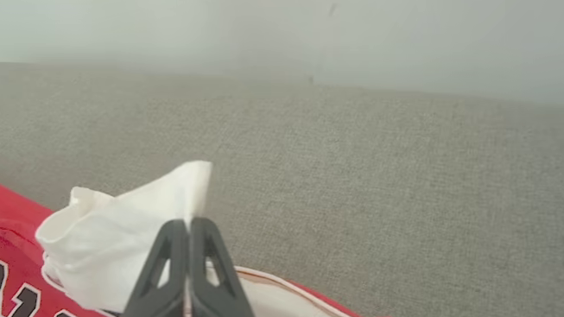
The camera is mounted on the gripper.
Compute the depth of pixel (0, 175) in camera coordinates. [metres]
0.34 metres
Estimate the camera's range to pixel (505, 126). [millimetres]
340 millimetres
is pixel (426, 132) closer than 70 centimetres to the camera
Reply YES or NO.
YES
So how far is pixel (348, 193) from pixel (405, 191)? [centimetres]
3 centimetres
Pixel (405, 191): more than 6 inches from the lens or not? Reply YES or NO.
YES
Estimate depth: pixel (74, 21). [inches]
24 inches
